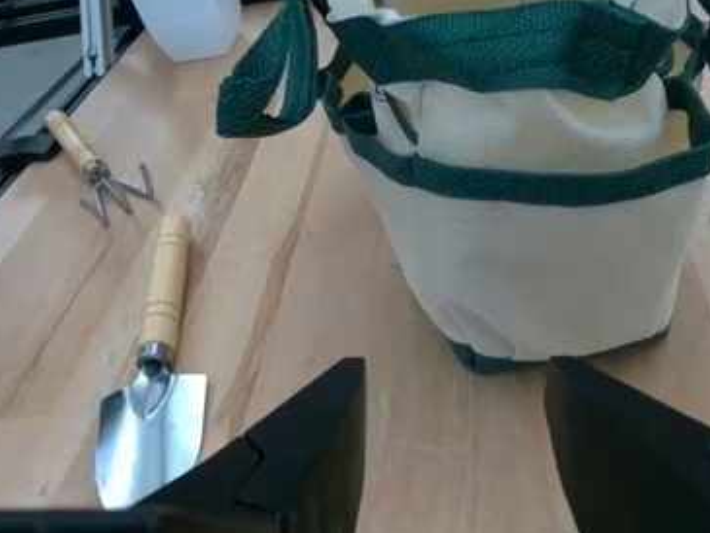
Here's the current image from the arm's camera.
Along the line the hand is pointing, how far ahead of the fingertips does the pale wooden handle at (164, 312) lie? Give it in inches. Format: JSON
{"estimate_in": 6.8}
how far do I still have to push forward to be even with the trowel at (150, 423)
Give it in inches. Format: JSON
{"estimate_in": 5.0}
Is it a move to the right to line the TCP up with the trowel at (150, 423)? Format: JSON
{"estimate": false}
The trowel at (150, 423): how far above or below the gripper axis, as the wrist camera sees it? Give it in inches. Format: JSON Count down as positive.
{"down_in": 3.6}
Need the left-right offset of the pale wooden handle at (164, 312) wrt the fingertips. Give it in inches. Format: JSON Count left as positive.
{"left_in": 4.6}
